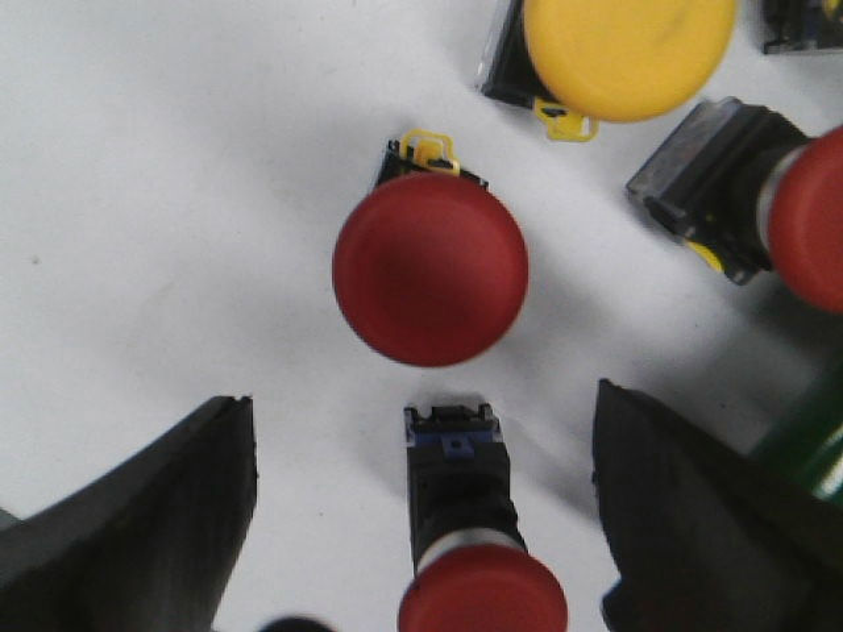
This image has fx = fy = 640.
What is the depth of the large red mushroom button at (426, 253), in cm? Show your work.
Actual size ≈ 3.8 cm
Endpoints: (352, 212), (521, 306)
Apparent size = √((521 - 352)² + (306 - 212)²) = 193 px
Depth = focal length · actual size / apparent size = 640 · 3.8 / 193 = 12.6 cm
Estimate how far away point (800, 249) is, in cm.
12.8
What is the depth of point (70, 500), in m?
0.08
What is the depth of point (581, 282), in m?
0.21
